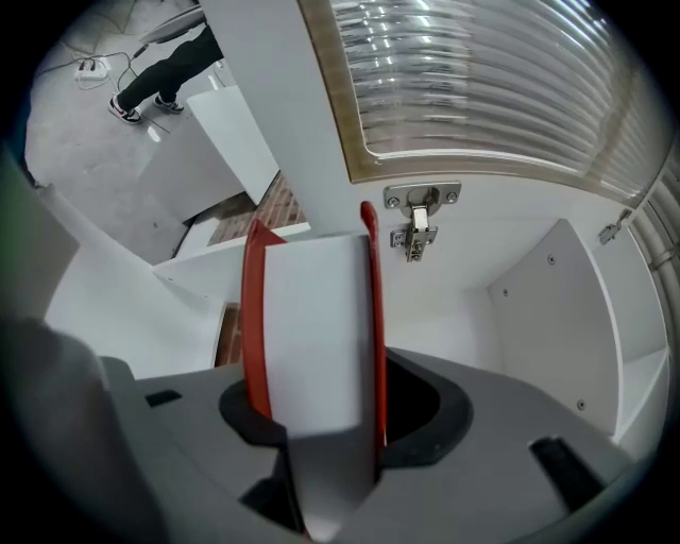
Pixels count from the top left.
Input: Next: the door hinge at pixel (422, 218) or the spot at (343, 389), which is closer to the camera? Use a full sentence.
Output: Of the door hinge at pixel (422, 218) and the spot at (343, 389), the shallower in depth is the spot at (343, 389).
Input: the depth at the red book at pixel (313, 318)? Use a full sentence.
Output: In camera coordinates, the red book at pixel (313, 318) has a depth of 7.5cm.
Input: From this vantage point, how far off is the spot at (340, 339)? Answer in a sentence.
Output: The camera's distance to the spot at (340, 339) comes out to 7.2cm.
Input: Can you tell how far the spot at (232, 335) is from the camera? Answer in a sentence.
Output: The camera's distance to the spot at (232, 335) comes out to 45.1cm.
Input: If I'm looking through this camera, how far away is the spot at (477, 234)? Use a full sentence.
Output: The distance from the camera to the spot at (477, 234) is 14.9cm.
Input: Range to the spot at (288, 230)? Answer in a sentence.
Output: The camera's distance to the spot at (288, 230) comes out to 17.9cm.
Input: Distance from the red book at pixel (313, 318) to the door hinge at pixel (422, 218)? Use a full sentence.
Output: The estimated distance from the red book at pixel (313, 318) to the door hinge at pixel (422, 218) is 12.4cm.
